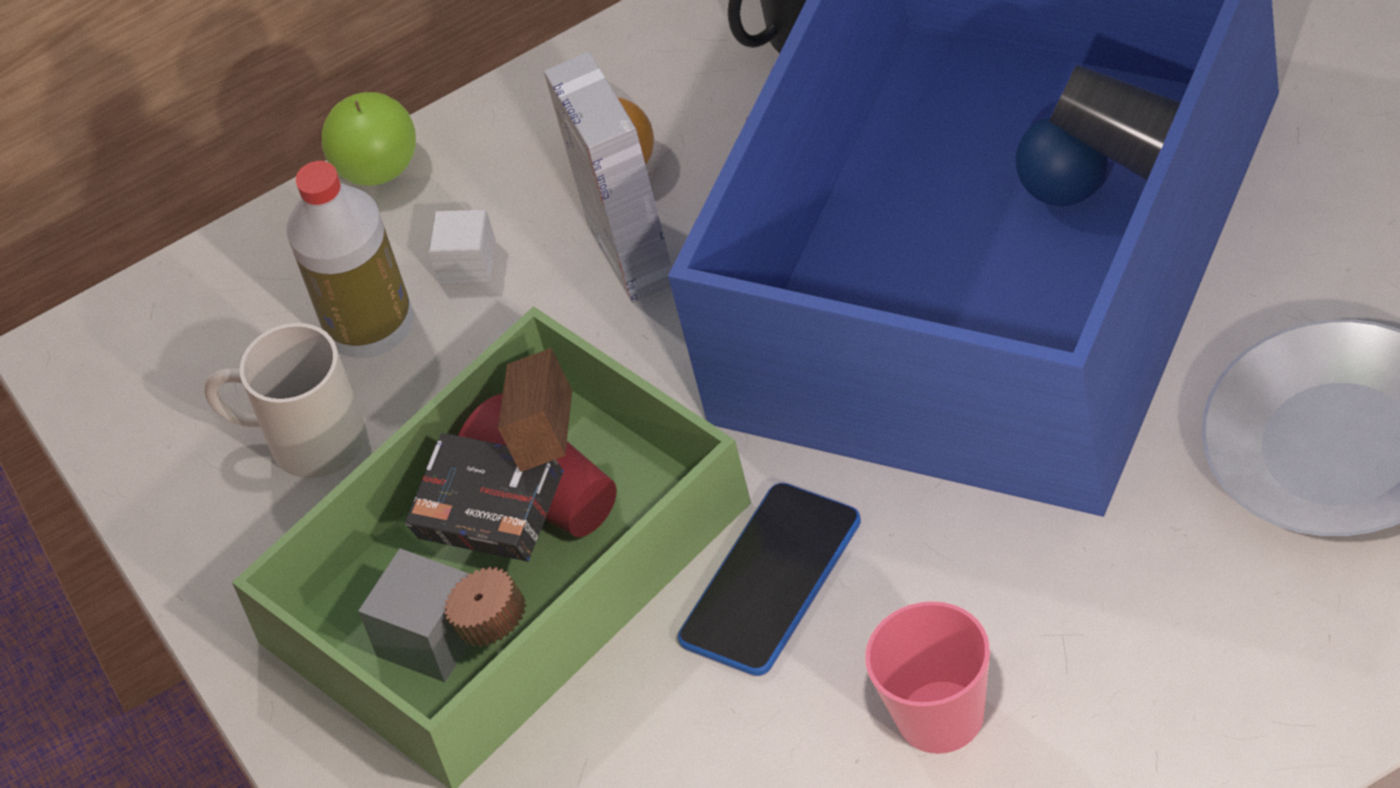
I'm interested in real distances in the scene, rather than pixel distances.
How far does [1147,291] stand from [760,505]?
310mm

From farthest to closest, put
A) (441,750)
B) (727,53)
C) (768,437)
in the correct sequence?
(727,53) → (768,437) → (441,750)

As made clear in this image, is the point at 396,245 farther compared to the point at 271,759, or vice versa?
the point at 396,245

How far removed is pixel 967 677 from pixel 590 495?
0.984 feet

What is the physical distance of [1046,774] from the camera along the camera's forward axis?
2.701 meters

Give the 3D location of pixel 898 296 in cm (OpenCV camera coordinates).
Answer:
(14.4, -7.1, 296.4)

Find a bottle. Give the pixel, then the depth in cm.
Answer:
[348,264], 293.0 cm

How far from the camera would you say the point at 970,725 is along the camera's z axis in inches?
106.48

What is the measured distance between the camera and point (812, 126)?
296.5cm

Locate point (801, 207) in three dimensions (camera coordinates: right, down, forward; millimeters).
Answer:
(74, -136, 2980)

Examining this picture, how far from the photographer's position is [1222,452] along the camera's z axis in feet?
9.231

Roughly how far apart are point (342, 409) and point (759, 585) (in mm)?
335

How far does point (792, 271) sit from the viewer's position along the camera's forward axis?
2.992 metres

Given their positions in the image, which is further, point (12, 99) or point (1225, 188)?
point (12, 99)

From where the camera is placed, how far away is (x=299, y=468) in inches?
115.97

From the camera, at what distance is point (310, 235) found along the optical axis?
2.920 metres

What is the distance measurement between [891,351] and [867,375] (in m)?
0.041

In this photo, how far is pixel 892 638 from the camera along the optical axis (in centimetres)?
271.3
